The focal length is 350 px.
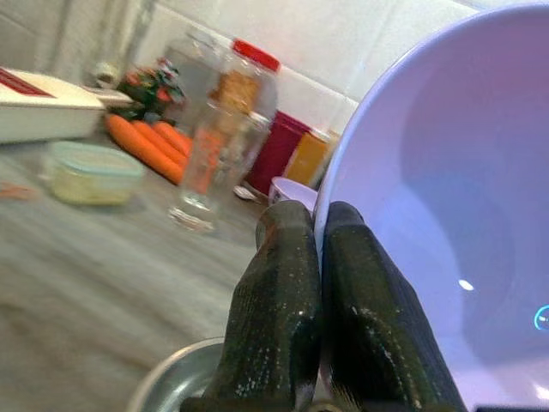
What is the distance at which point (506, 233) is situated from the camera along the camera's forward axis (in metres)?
0.133

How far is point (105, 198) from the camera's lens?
36.0cm

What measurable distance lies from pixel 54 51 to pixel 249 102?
56.4 centimetres

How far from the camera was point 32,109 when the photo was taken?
39.4 centimetres

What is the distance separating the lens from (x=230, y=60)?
2.249 ft

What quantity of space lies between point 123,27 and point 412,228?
0.899 metres

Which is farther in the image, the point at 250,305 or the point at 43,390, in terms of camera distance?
the point at 43,390

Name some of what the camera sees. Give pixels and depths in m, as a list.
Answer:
- lilac bowl [446,207]: 0.128 m

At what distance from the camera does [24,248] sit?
26.2 cm

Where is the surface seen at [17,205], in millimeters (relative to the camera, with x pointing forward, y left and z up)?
(304, 227, -4)

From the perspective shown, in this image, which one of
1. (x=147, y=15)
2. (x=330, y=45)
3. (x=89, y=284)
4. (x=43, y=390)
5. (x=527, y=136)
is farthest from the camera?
(x=147, y=15)

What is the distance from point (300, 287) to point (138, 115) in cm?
66.4

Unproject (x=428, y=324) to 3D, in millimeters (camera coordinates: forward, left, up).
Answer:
(61, -27, -22)

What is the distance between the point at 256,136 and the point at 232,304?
0.330 m

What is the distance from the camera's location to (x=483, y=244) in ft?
0.436

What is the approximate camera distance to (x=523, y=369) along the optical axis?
0.130 m

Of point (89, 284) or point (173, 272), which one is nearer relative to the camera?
point (89, 284)

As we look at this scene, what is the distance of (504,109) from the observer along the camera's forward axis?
0.115 meters
